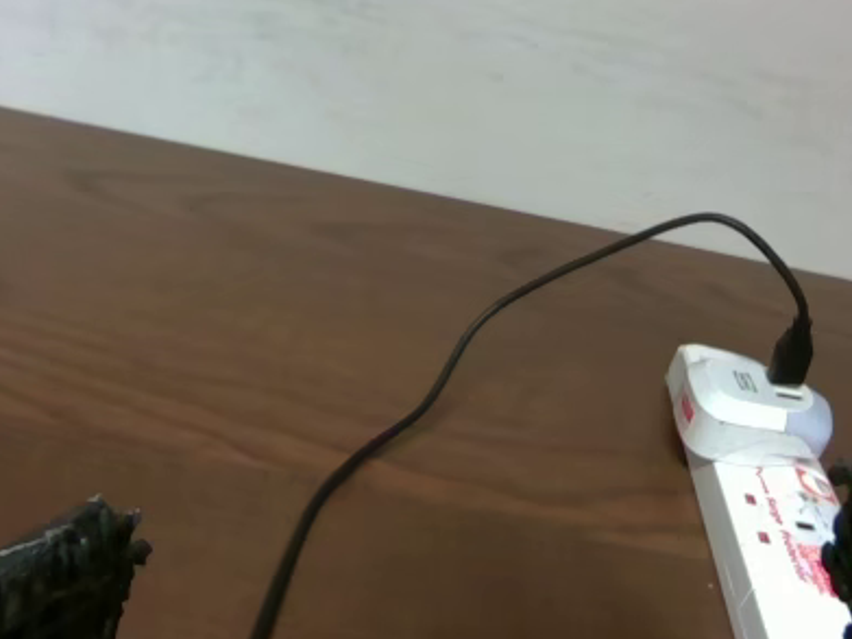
<question>Suppose you drive the end effector forward by 0.5 m. Would you still come up short of the white power strip? (Y/N)</question>
<answer>N.</answer>
<question>Is the target, the white power strip, left or right of where the fingers are?</question>
<answer>right</answer>
